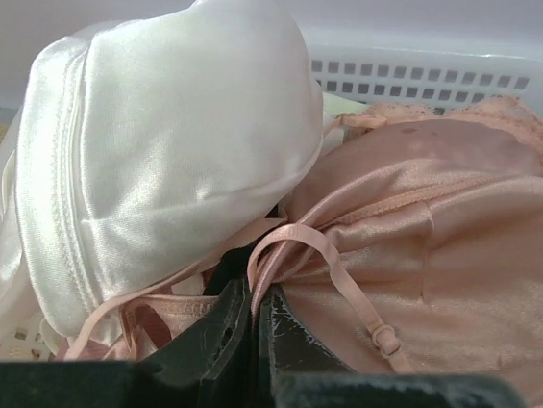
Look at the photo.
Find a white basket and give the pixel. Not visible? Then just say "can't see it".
(461,75)

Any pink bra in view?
yes

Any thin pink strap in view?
yes

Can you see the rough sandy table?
no

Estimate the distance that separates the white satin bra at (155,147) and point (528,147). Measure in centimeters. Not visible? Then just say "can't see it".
Point (528,147) lies at a distance from the white satin bra at (155,147) of about 16.9 cm.

